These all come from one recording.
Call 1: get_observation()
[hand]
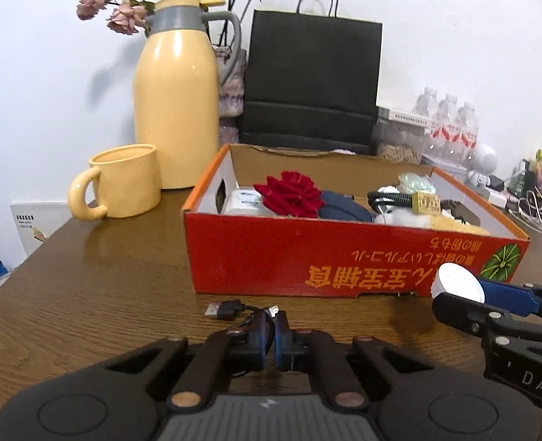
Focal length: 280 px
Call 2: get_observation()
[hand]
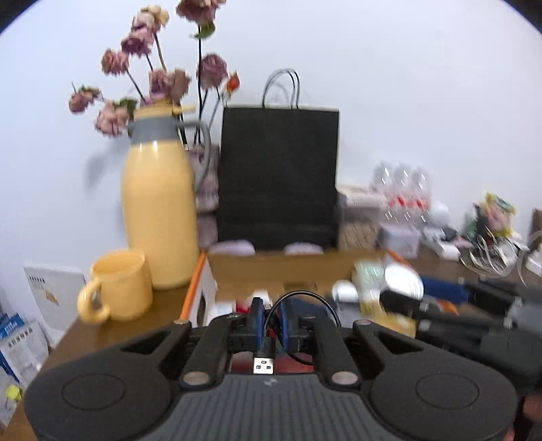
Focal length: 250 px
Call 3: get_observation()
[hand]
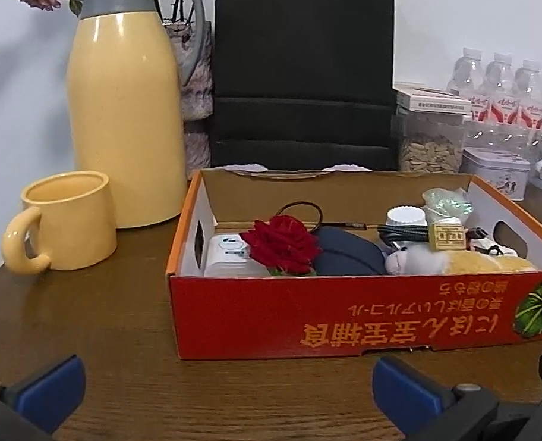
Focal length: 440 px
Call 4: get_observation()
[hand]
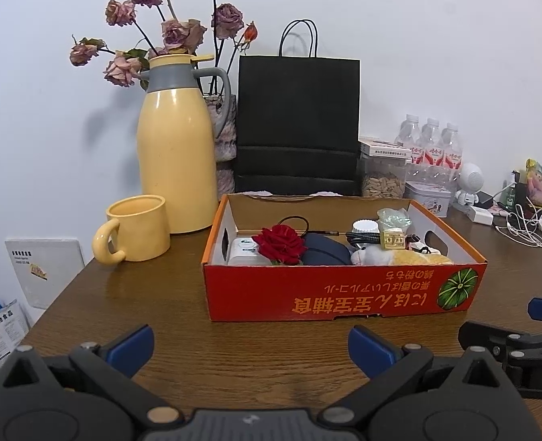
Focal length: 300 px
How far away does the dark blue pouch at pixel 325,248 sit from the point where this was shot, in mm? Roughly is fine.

370

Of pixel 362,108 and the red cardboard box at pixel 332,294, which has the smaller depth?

red cardboard box at pixel 332,294

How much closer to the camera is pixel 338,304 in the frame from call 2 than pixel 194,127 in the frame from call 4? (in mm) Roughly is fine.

148

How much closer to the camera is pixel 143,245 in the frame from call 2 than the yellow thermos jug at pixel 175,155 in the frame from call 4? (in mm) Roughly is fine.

75

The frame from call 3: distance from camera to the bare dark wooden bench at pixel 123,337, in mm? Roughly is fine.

321

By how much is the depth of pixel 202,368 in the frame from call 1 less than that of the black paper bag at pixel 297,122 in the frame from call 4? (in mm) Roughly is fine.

530

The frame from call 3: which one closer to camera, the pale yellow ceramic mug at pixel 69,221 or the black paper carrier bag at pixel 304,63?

pale yellow ceramic mug

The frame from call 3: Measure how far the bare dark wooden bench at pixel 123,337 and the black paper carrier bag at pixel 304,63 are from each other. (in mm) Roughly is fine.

444

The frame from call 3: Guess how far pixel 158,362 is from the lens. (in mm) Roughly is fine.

298

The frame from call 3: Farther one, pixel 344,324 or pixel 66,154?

pixel 66,154

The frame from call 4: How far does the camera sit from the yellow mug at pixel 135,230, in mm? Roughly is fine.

396

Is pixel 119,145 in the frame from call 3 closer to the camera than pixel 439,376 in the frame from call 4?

no

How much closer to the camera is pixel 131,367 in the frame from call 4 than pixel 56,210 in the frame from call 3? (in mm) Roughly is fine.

281

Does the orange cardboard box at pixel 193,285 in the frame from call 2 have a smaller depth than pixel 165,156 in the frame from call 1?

yes

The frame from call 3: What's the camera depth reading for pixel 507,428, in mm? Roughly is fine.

79

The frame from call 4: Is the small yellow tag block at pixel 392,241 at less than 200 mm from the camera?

no

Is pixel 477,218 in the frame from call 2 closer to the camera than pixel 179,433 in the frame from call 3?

no

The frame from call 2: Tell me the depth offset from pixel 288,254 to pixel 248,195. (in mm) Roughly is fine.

127

